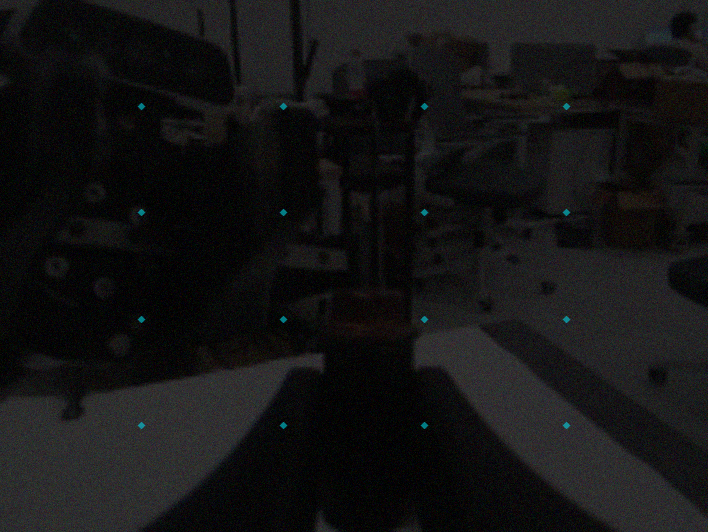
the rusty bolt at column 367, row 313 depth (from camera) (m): 0.11
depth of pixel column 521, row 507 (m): 0.07
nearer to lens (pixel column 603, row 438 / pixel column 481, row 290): pixel column 603, row 438
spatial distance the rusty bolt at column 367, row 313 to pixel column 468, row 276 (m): 2.92
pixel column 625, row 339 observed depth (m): 2.35
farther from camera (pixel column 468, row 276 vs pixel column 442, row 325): pixel column 468, row 276
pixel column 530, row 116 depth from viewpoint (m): 3.36
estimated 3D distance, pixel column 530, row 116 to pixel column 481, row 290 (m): 1.21
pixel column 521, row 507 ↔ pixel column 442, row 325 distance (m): 2.46
